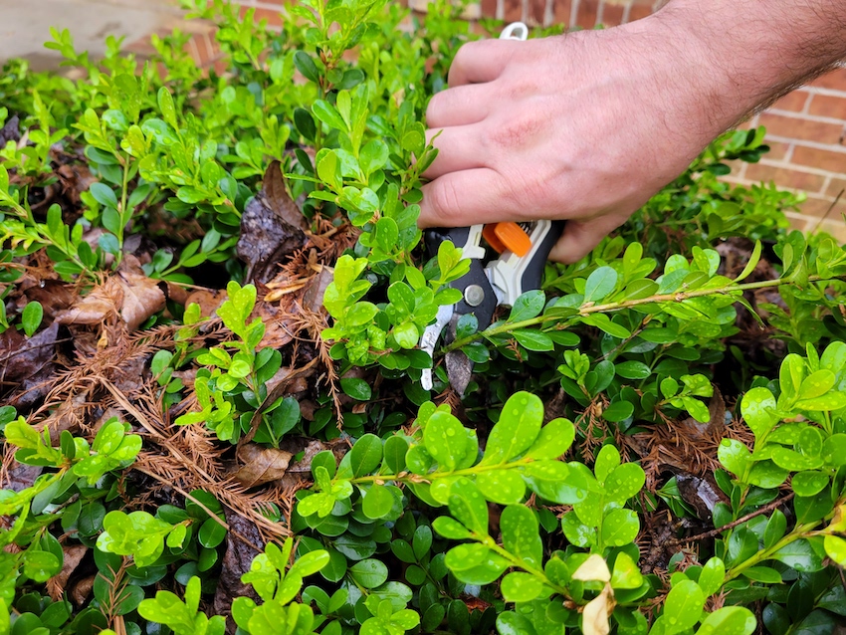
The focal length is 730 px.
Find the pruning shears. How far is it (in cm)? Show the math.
Location: (489, 273)
Edges: (453, 386), (528, 28)
Apparent span = √((528 - 453)² + (386 - 28)²) = 366 px
Real span ≈ 18.4 cm
Distance = focal length · real span / apparent span = 730 · 18.4 / 366 = 36.7 cm
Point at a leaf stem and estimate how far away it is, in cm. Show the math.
Location: (630, 303)
Edges: (445, 347), (839, 276)
Apparent span = √((839 - 445)² + (347 - 276)²) = 400 px
Real span ≈ 15.8 cm
Distance = focal length · real span / apparent span = 730 · 15.8 / 400 = 28.8 cm
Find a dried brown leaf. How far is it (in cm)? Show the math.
Location: (270, 229)
Edges: (260, 282), (278, 163)
Apparent span = √((278 - 260)² + (282 - 163)²) = 120 px
Real span ≈ 5.5 cm
Distance = focal length · real span / apparent span = 730 · 5.5 / 120 = 33.5 cm
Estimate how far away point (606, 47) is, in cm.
39.4
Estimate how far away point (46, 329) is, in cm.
32.3
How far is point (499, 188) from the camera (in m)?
0.372
